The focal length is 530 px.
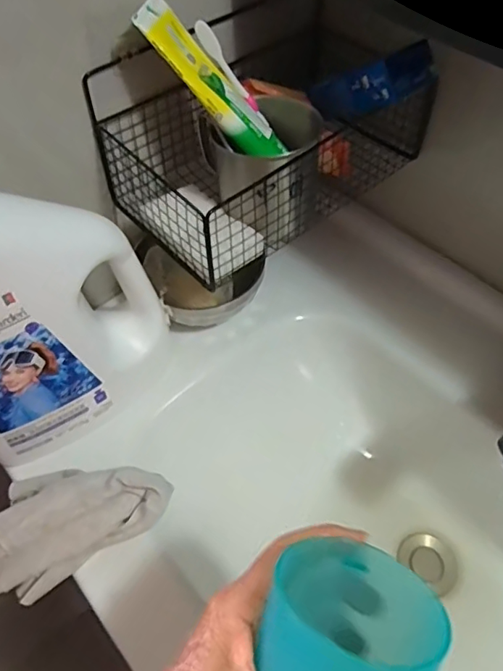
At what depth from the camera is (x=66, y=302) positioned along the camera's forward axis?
374 millimetres

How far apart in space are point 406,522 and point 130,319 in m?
0.348

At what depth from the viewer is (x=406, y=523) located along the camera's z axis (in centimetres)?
55.6

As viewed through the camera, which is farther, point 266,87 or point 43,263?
point 266,87

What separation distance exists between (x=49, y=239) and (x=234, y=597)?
0.244 m

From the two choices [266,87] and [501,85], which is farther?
[501,85]

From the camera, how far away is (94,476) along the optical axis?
0.426 m

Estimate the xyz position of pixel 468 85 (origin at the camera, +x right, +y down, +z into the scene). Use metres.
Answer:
(0.292, -0.336, 0.715)

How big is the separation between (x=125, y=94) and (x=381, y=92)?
0.692 ft

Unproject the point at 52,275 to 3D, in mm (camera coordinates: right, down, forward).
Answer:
(-134, -40, 356)

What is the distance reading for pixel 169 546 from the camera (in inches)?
17.12

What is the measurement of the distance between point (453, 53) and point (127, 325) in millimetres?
567

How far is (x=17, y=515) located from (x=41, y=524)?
0.025 meters

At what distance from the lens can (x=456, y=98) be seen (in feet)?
2.371

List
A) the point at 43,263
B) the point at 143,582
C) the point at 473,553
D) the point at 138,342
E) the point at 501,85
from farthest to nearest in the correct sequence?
the point at 501,85
the point at 473,553
the point at 138,342
the point at 143,582
the point at 43,263

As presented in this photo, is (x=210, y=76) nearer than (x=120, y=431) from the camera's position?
Yes

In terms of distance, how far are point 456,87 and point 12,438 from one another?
69.2cm

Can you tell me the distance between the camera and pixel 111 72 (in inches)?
16.59

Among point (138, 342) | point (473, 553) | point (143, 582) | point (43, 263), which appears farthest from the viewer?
point (473, 553)

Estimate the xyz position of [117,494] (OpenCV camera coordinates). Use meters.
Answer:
(-0.103, 0.122, 0.411)

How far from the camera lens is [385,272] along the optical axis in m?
0.615

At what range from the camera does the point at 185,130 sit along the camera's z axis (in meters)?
0.513

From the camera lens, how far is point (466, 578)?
522mm
